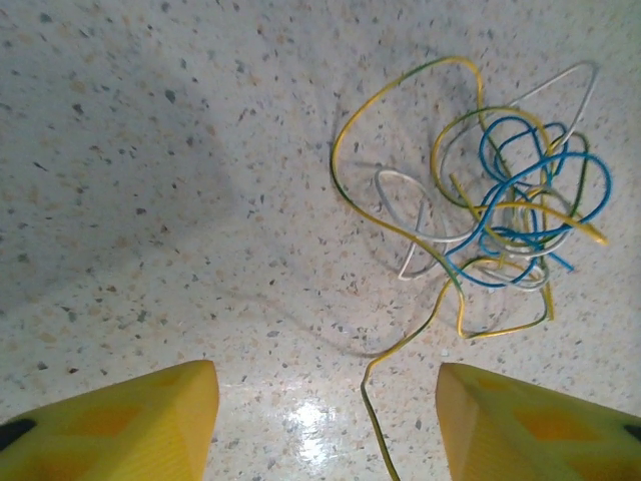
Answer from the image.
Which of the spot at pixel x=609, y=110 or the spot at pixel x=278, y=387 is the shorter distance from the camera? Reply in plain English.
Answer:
The spot at pixel x=278, y=387 is closer to the camera.
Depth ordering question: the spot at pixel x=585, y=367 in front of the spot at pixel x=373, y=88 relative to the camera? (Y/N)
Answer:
N
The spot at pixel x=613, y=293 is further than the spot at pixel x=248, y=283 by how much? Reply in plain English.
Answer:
Looks like 10.2 cm.
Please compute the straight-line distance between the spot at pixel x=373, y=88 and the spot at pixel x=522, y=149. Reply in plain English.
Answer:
It's about 9.5 cm.
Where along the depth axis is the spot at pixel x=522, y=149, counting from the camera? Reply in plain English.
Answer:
It's roughly 20.3 cm from the lens.
